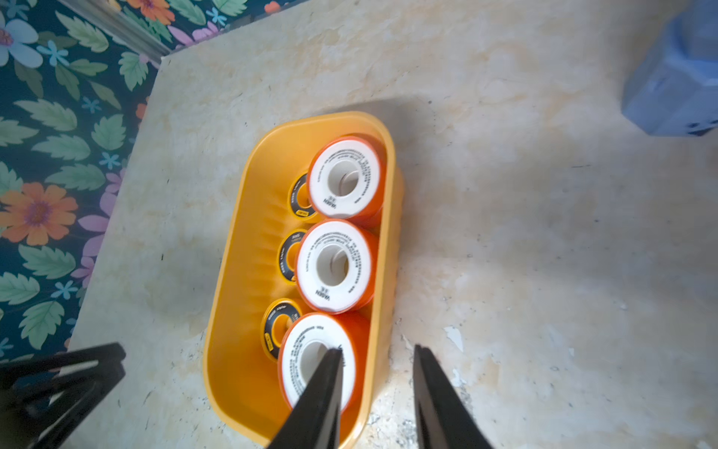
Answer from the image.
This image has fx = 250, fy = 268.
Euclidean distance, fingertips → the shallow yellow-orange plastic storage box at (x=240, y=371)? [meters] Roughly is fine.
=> approximately 0.19 meters
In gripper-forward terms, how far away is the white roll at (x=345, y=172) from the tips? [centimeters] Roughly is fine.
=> approximately 16 centimeters
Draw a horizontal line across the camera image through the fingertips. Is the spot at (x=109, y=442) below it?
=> yes
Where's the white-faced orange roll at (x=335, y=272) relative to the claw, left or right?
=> left
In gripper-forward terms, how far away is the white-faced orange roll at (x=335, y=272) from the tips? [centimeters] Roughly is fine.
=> approximately 11 centimeters
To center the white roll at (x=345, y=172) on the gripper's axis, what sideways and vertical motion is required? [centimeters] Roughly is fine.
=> 2 centimeters left; 2 centimeters up
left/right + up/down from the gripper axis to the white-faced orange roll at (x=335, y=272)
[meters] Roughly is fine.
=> 0.03 meters left; 0.05 meters down
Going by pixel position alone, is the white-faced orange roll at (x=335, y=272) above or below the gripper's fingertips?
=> above
